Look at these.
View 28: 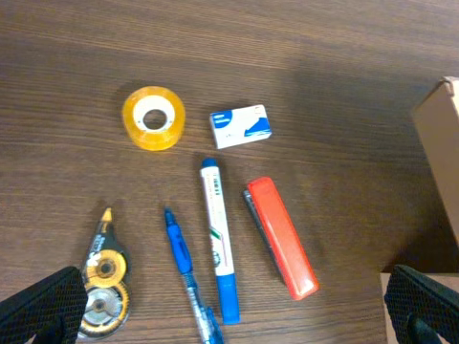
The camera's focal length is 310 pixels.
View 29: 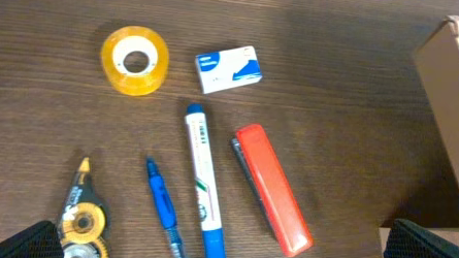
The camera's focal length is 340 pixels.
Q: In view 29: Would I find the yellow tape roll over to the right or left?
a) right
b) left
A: b) left
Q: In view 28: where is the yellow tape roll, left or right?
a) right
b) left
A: b) left
